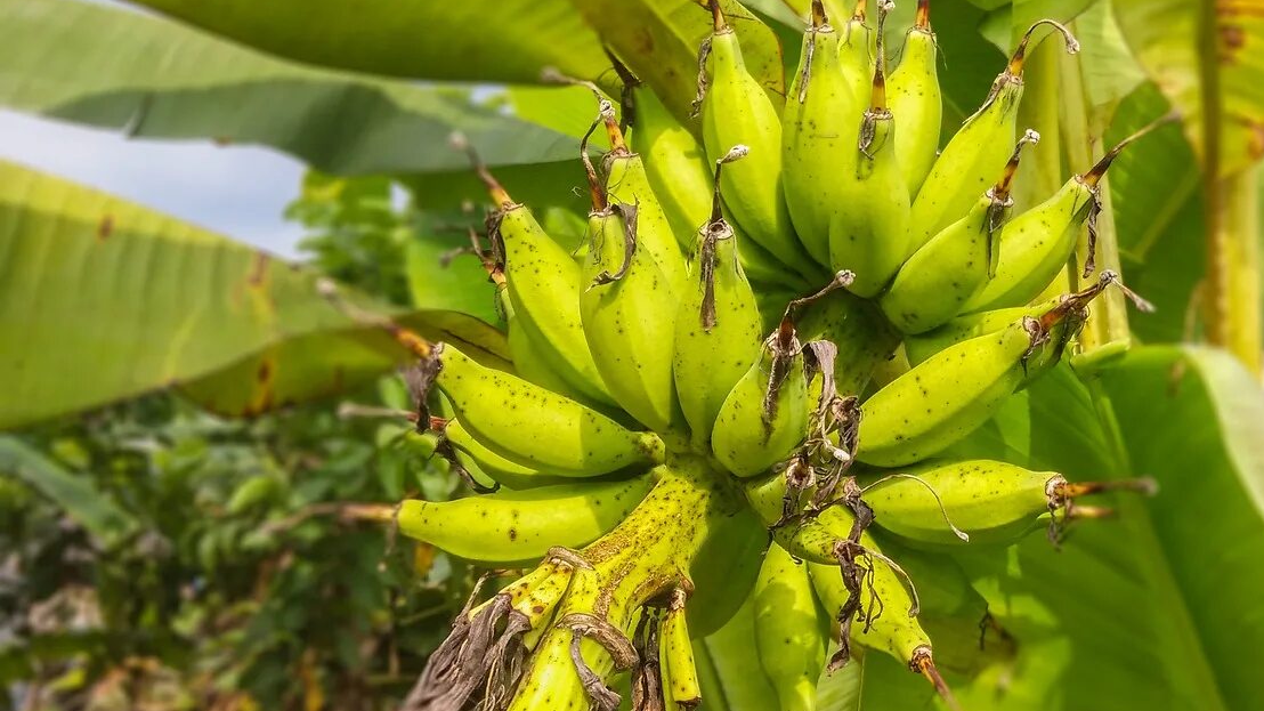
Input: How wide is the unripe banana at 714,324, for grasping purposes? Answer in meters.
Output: Approximately 0.032 m.
